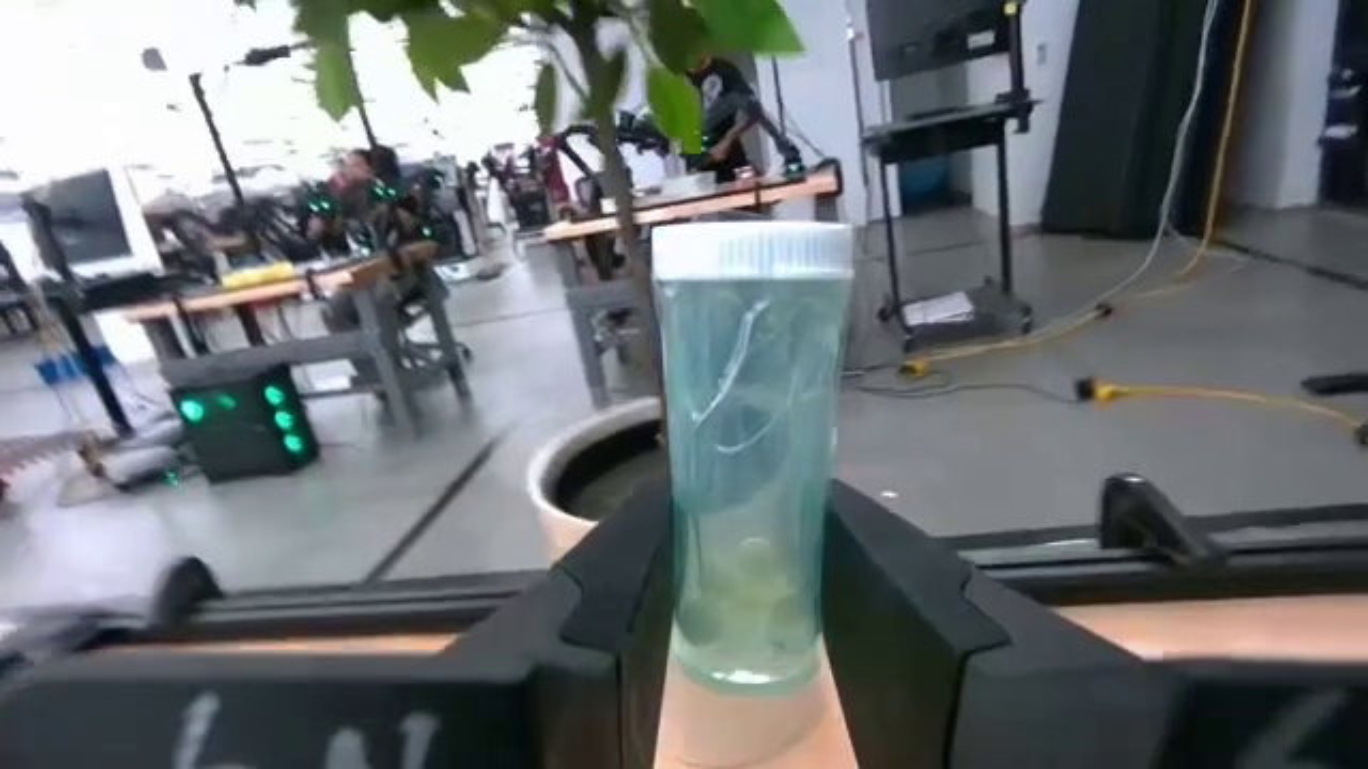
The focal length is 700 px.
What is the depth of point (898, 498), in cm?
207.0
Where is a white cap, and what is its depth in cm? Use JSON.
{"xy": [710, 248], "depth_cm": 8.2}
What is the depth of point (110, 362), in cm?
405.1
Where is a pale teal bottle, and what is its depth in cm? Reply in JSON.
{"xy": [753, 276], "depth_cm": 8.0}
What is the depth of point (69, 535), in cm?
306.4
